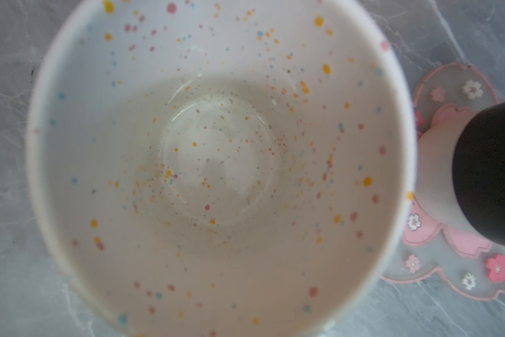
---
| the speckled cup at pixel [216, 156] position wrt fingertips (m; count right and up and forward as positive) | (+0.00, +0.02, +0.07) |
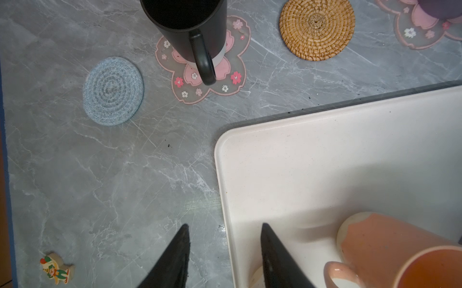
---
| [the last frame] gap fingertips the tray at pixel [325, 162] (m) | 0.20 |
